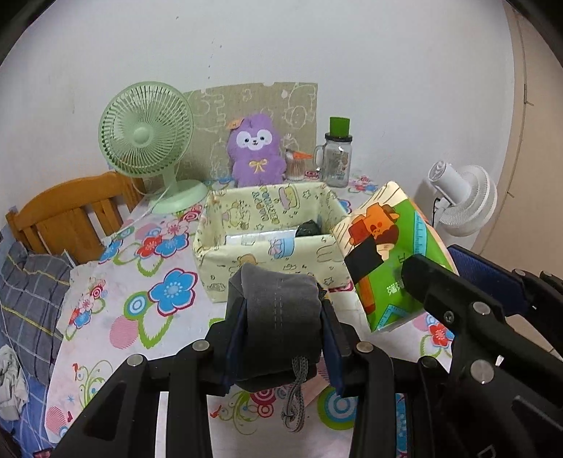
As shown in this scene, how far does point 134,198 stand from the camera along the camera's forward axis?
23.76 inches

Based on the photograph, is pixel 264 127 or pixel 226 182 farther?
pixel 226 182

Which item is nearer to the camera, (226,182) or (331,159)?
(331,159)

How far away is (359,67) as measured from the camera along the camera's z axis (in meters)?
0.521

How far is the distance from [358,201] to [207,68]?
21.59 inches

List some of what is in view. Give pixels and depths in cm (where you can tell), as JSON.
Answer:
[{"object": "green fan", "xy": [147, 137], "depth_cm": 36.3}, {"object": "wooden chair", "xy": [71, 217]}, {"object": "green lid", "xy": [339, 127], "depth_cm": 50.9}, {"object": "rolled grey cloth", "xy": [278, 319], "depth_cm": 9.9}, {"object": "yellow cartoon fabric box", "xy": [263, 253], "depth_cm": 24.2}, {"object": "white fan", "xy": [460, 199], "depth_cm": 59.7}]

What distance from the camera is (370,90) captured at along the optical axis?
0.568 metres

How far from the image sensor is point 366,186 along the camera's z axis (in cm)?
59.9

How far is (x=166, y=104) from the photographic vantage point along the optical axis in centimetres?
35.0

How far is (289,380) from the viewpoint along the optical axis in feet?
0.296

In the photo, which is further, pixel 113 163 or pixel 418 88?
pixel 418 88

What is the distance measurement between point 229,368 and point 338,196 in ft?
1.729

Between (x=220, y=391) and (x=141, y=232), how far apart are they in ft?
1.616

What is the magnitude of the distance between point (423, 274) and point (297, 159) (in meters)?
0.551

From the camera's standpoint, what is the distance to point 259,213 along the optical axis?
38.3 centimetres

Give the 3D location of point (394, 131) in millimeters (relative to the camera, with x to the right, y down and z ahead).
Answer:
(386, -343, 649)

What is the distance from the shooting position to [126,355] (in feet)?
0.689

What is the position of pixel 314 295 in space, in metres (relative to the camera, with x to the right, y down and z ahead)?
(0.017, 0.034, 0.111)
